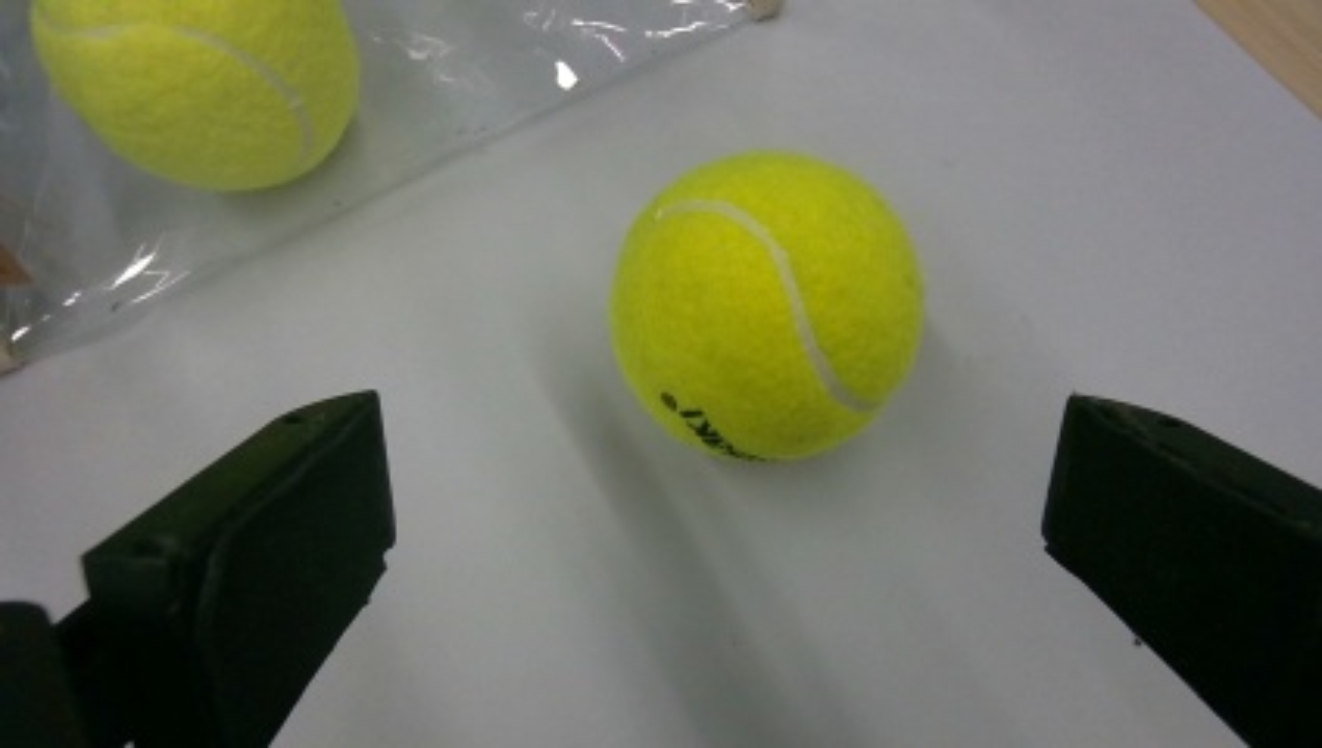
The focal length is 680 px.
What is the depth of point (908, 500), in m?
0.17
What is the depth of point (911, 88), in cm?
21.0
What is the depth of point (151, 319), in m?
0.18
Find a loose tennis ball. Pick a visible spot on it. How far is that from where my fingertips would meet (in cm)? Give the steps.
Where the fingertips would meet: at (713, 413), depth ≈ 11.2 cm
Loose tennis ball: at (765, 306), depth ≈ 11.9 cm
Forward = object depth − fingertip depth = 11.9 − 11.2 = 0.7 cm
Right of the fingertips ≈ 1.0 cm
Down from the fingertips ≈ -1.8 cm
Straight-line distance = √(forward² + right² + down²) = √(0.7² + 1.0² + (-1.8)²) = 2.2 cm
